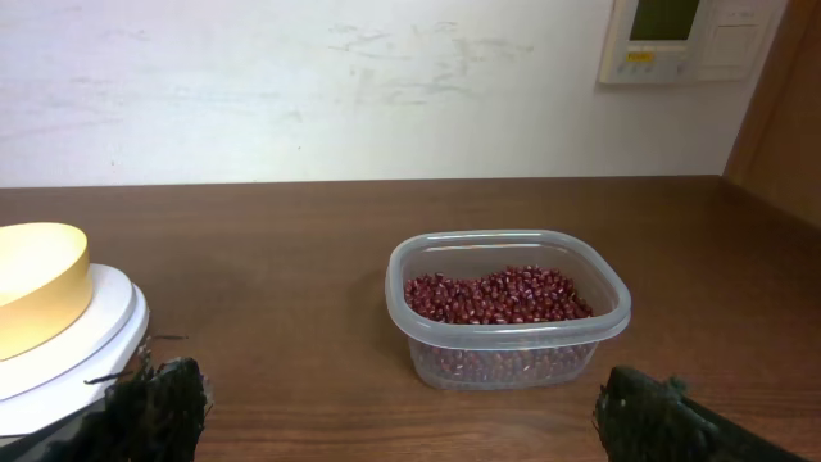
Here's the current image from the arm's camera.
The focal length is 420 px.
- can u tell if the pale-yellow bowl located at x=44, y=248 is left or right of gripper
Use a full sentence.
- From the hand's current position, the pale-yellow bowl is to the left.
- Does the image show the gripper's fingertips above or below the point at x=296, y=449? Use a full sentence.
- In the image, the gripper's fingertips are above the point at x=296, y=449.
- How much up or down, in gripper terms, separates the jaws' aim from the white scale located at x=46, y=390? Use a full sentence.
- Relative to where the jaws point in the wrist view, the white scale located at x=46, y=390 is 13.3 cm down.
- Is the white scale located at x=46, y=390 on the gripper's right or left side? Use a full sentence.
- To bring the tool in line with the white scale located at x=46, y=390, nudge it left.
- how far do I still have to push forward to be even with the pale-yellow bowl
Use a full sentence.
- Only counting the approach direction, the pale-yellow bowl is forward of the fingertip plane by 21.7 cm.
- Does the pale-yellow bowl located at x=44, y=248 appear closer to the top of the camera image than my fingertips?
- Yes.
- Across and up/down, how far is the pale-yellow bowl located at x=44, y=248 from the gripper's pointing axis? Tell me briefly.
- Shift 28.9 cm left and 7.8 cm down.
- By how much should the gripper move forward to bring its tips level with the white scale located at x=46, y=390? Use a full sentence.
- Counting only the direction the gripper points, the white scale located at x=46, y=390 is ahead of the jaw tips by 12.5 cm.
